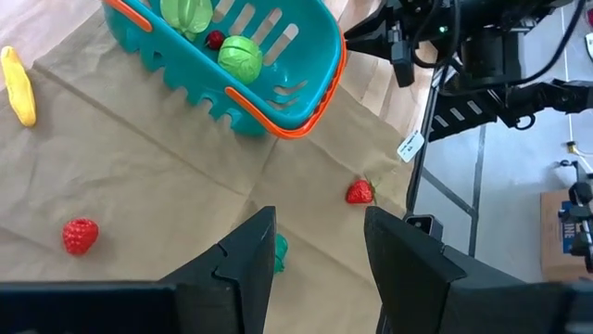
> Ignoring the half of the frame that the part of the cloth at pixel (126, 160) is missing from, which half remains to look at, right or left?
Left
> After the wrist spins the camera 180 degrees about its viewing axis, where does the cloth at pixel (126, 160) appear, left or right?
Right
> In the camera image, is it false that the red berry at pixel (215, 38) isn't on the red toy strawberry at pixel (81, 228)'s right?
Yes
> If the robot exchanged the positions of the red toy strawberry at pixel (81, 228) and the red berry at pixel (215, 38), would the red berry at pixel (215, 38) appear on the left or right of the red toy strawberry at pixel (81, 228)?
Left
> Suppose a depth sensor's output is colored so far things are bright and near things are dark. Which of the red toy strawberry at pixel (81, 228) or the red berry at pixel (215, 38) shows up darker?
The red toy strawberry
